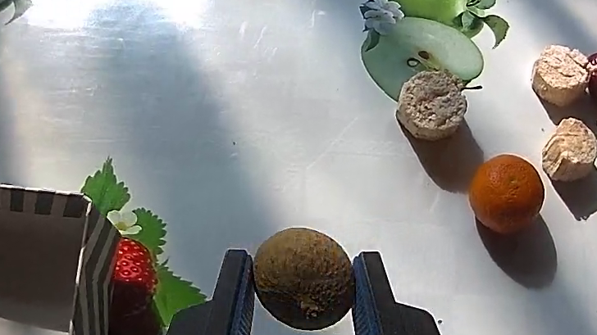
Prompt: Set the gripper width for the brown kiwi-like fruit at (303, 269): how wide is it (meters)? Return JSON.
Response: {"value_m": 0.023}

Prompt: Depth to the brown kiwi-like fruit at (303, 269), please. Use meters. Return JSON.
Response: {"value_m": 0.112}

